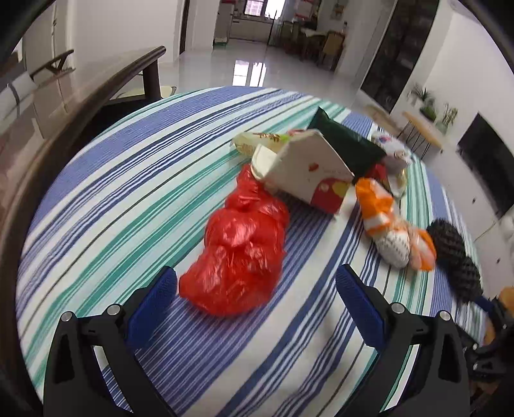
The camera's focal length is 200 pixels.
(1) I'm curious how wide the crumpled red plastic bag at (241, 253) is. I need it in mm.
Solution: 48 mm
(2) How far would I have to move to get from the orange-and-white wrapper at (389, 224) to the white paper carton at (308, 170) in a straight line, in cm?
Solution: 8.5 cm
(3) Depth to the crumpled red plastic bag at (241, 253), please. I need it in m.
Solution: 0.099 m
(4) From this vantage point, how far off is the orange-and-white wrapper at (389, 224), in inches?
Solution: 5.4 in
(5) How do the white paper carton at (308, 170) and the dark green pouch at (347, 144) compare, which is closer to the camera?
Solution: the white paper carton
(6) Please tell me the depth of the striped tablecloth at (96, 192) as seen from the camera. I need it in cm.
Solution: 13.5 cm
